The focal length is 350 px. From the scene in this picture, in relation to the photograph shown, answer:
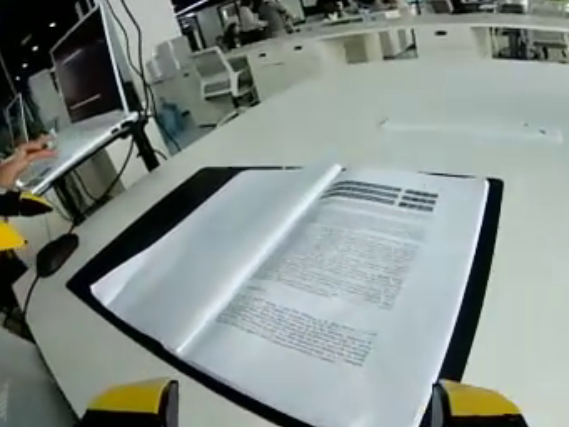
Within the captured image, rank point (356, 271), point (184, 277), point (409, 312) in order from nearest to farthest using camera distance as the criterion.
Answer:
point (409, 312) → point (356, 271) → point (184, 277)

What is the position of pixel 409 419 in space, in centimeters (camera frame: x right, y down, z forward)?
(6.9, 11.5, 16.4)

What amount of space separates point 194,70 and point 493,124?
11.376 feet

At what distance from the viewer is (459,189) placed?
0.339 metres

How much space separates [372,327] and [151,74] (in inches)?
177.31

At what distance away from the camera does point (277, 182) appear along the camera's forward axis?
471 millimetres

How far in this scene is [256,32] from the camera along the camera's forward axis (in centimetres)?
446.3

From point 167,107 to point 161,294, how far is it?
159.03 inches

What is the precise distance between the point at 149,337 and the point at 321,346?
163 millimetres

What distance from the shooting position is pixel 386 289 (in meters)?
0.254

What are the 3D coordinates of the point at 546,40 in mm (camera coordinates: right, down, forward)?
(2816, -1963, 2718)

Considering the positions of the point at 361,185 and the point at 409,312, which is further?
the point at 361,185

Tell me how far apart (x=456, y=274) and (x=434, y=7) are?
4323mm

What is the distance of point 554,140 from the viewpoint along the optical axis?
1.239 ft

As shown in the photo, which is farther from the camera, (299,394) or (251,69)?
(251,69)

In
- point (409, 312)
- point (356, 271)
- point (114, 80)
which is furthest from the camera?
point (114, 80)

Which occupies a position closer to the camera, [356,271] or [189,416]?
[189,416]

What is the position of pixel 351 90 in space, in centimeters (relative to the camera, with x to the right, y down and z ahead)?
(16.1, -30.3, 82.0)

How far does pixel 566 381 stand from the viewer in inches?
5.72

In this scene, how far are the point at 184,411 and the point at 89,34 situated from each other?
2.305ft

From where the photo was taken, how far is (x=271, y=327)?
9.91 inches

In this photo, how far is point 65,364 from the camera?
11.29 inches

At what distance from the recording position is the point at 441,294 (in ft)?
0.768
